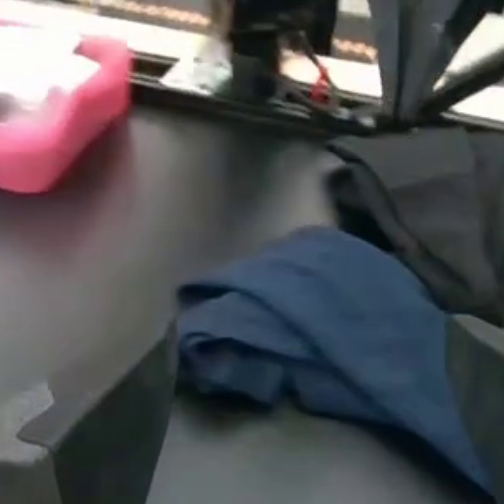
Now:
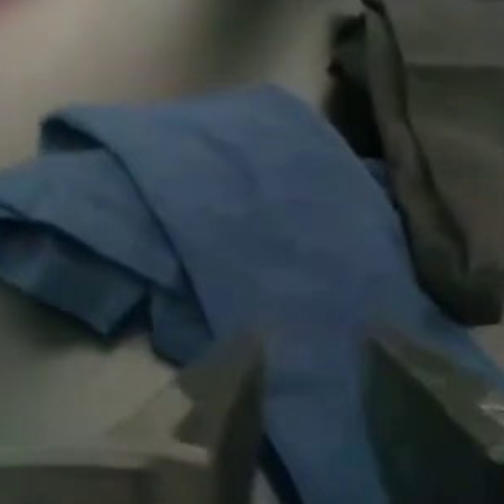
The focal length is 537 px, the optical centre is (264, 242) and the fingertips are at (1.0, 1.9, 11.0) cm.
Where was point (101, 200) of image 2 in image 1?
[251, 319]
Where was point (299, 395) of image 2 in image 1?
[416, 395]
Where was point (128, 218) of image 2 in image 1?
[270, 326]
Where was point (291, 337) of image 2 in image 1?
[391, 367]
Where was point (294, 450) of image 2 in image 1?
[419, 431]
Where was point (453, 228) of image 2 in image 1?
[455, 275]
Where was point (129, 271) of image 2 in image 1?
[279, 357]
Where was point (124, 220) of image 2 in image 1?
[268, 327]
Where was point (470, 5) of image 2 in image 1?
[412, 141]
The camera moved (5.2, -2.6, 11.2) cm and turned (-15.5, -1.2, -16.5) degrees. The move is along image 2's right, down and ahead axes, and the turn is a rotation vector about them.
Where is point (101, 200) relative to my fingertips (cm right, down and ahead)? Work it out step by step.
In image 1: (251, 319)
Lens distortion: small
Corrected for the turn = (251, 319) rotated by (15.5, 1.2, 16.5) degrees = (262, 170)
Disparity in x = 262 - 101 = 161 px
Pixels from centre = 262 - 264 = -2 px
Depth = (focal length * move right - pixels from centre * move ahead) / disparity = (537 * 5.2 - (-2) * 11.2) / 161 = (2792.4 - (-22.4)) / 161 = 2814.8 / 161 = 17.5 cm
Right of the camera = (x - centre x) * depth / focal length = (101 - 264) * 17.5 / 537 = -5.3 cm
Down from the camera = (y - centre y) * depth / focal length = (200 - 242) * 17.5 / 537 = -1.4 cm
Offset = (right, down, depth) - fingertips = (-5.3, -1.4, 17.5) - (1.0, 1.9, 11.0) = (-6.3, -3.3, 6.5) cm
Between the fingers? no
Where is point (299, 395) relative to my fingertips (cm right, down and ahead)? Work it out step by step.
In image 1: (416, 395)
Lens distortion: small
Corrected for the turn = (416, 395) rotated by (15.5, 1.2, 16.5) degrees = (393, 284)
Disparity in y = 284 - 395 = -111 px
Pixels from centre = 284 - 242 = 42 px
Depth = (focal length * move down - pixels from centre * move ahead) / disparity = (537 * (-2.6) - 42 * 11.2) / (-111) = (-1396.2 - 470.4) / (-111) = -1866.6 / (-111) = 16.8 cm
Right of the camera = (x - centre x) * depth / focal length = (299 - 264) * 16.8 / 537 = 1.1 cm
Down from the camera = (y - centre y) * depth / focal length = (395 - 242) * 16.8 / 537 = 4.8 cm
Offset = (right, down, depth) - fingertips = (1.1, 4.8, 16.8) - (1.0, 1.9, 11.0) = (0.1, 2.9, 5.8) cm
Between the fingers? no
